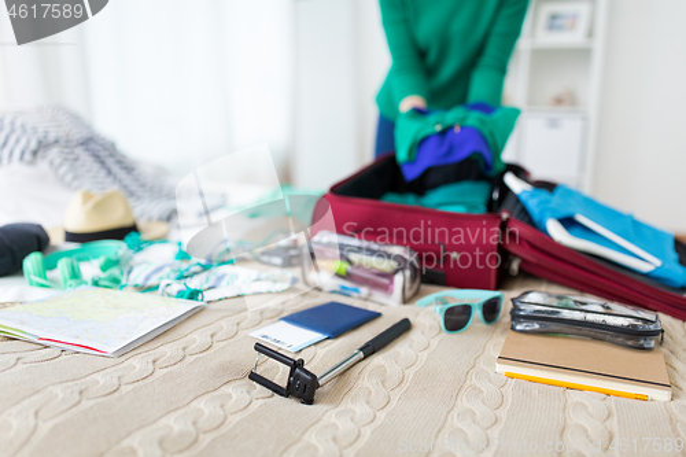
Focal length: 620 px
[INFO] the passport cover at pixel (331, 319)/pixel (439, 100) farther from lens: pixel (439, 100)
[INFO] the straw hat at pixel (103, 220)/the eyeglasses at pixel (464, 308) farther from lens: straw hat
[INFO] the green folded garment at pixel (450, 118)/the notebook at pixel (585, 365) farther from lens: green folded garment
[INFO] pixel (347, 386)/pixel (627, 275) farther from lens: pixel (627, 275)
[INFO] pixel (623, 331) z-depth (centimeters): 84.4
